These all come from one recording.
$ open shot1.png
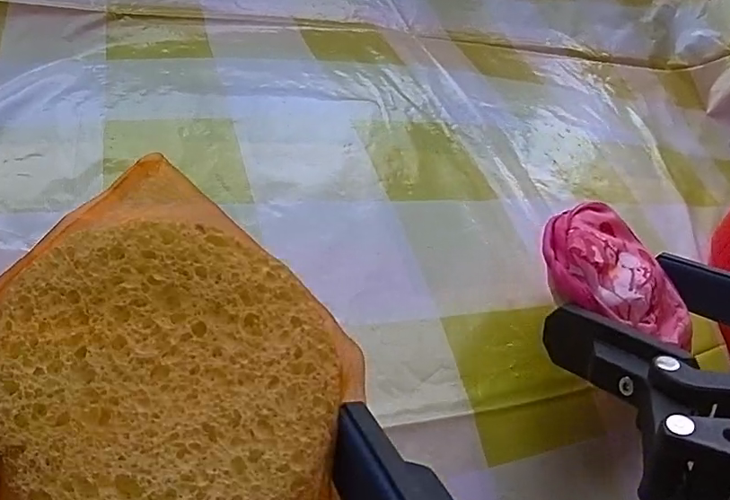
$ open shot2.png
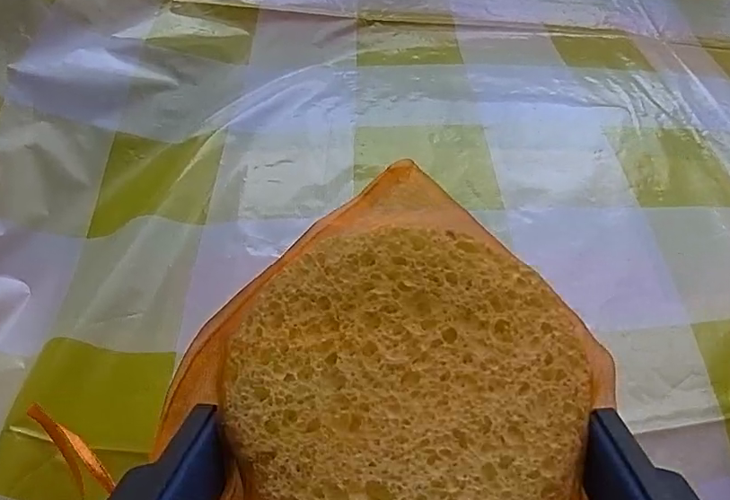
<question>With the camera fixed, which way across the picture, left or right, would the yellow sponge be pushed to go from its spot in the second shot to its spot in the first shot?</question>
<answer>left</answer>
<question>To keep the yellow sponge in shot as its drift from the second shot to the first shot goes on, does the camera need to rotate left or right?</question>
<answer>left</answer>
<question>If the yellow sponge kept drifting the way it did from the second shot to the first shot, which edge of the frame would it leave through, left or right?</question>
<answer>left</answer>
